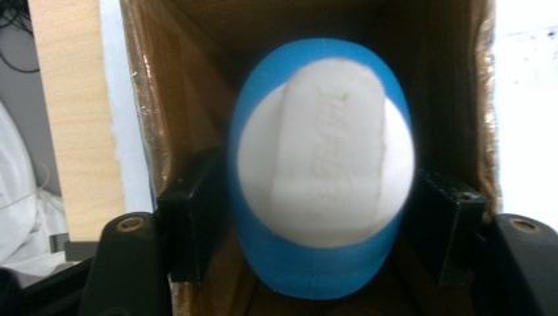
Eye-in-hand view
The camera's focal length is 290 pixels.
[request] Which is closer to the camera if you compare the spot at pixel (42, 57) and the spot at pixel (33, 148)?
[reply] spot at pixel (42, 57)
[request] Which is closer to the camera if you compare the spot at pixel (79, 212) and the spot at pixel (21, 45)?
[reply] spot at pixel (79, 212)
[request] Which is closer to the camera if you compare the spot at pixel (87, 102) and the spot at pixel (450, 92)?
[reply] spot at pixel (450, 92)
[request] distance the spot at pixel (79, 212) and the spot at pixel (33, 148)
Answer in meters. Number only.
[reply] 0.994
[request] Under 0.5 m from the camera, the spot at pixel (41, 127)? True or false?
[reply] false
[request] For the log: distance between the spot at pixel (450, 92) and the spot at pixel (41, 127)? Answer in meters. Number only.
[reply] 1.293
